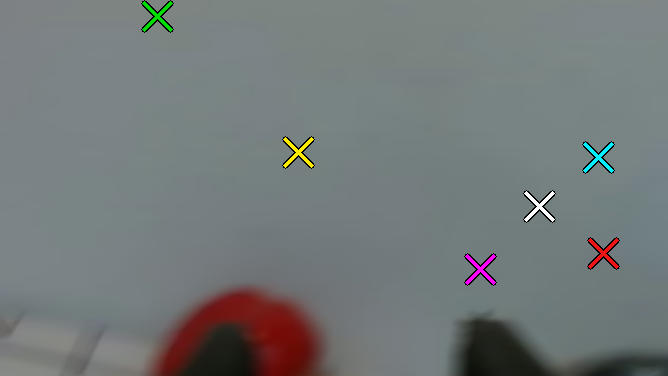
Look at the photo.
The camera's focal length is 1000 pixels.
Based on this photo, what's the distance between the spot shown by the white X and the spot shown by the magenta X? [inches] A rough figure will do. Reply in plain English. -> As the crow flies, the spot shown by the white X to the spot shown by the magenta X is 2 inches.
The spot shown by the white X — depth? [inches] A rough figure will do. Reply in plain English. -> The spot shown by the white X appears at a camera distance of 23 inches.
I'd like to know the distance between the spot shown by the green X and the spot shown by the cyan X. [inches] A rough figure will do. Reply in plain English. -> A straight line from the spot shown by the green X to the spot shown by the cyan X would be 10 inches long.
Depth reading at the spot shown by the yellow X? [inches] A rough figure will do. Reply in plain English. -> Looking through the camera, the spot shown by the yellow X is about 23 inches away.
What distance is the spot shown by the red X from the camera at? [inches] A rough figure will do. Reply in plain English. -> In this image, the depth of the spot shown by the red X is roughly 24 inches.
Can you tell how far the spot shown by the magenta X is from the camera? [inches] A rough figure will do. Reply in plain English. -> The camera is separated from the spot shown by the magenta X by 24 inches.
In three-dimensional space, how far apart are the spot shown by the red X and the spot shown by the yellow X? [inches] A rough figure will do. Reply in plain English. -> The vector from the spot shown by the red X to the spot shown by the yellow X has a length of 8 inches.
